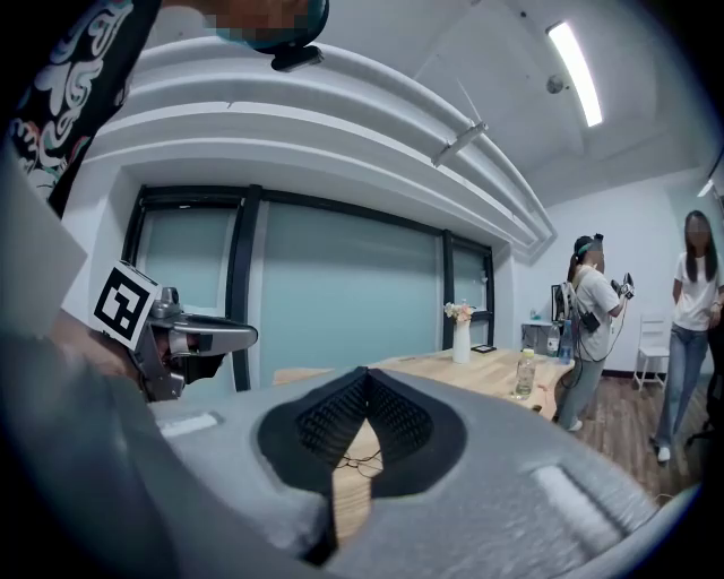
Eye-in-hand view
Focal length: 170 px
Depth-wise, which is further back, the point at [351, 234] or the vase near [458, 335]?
the point at [351, 234]

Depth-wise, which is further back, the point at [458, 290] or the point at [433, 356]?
the point at [458, 290]

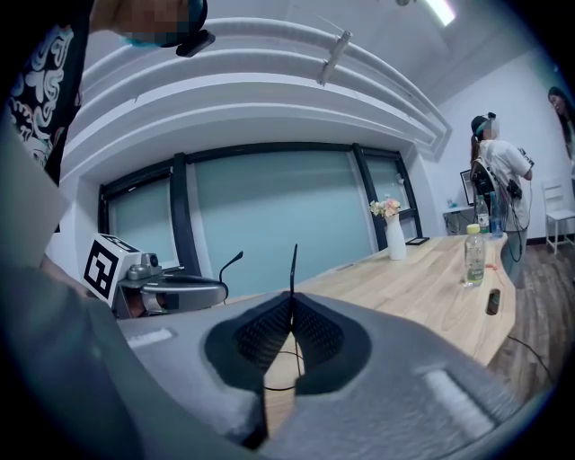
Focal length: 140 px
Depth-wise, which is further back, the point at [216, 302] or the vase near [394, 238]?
the vase near [394, 238]

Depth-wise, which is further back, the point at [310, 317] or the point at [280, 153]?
the point at [280, 153]

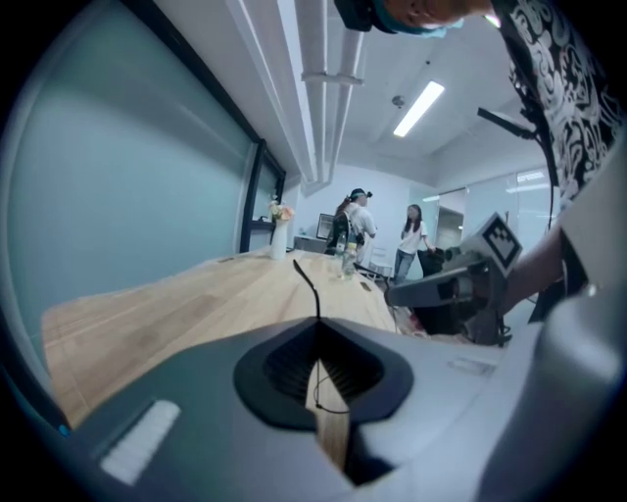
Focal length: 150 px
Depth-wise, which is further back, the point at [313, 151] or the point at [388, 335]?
the point at [313, 151]

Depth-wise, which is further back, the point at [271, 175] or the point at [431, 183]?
the point at [431, 183]

